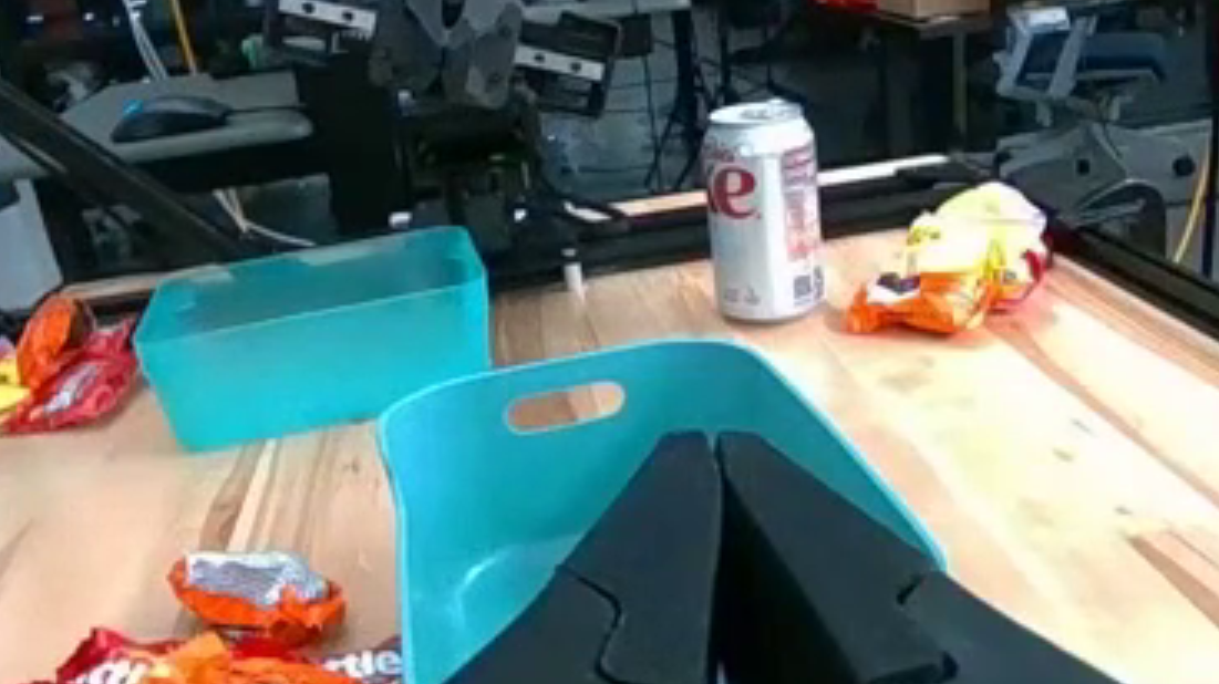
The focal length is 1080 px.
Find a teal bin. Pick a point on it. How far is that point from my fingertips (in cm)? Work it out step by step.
Where the fingertips would meet: at (726, 475), depth ≈ 10.9 cm
Teal bin: at (293, 340), depth ≈ 56.3 cm
Ahead = object depth − fingertip depth = 56.3 − 10.9 = 45.4 cm
Right of the fingertips ≈ -18.2 cm
Down from the fingertips ≈ 0.7 cm
Distance = √(ahead² + right² + down²) = √(45.4² + (-18.2)² + 0.7²) = 48.9 cm
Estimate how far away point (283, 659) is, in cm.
38.7
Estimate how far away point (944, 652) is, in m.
0.062
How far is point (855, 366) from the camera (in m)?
0.577
